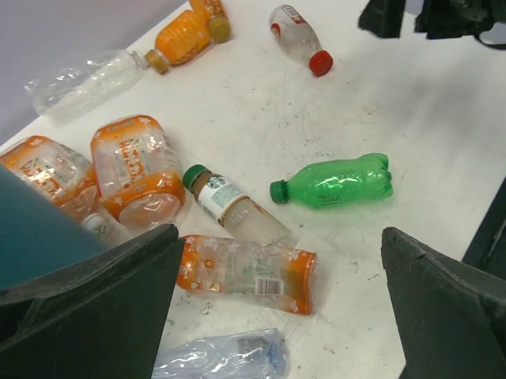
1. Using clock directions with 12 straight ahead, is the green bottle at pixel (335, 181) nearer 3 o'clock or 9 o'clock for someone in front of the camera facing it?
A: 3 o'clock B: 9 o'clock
B
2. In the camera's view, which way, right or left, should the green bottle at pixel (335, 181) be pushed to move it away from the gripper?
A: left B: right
B
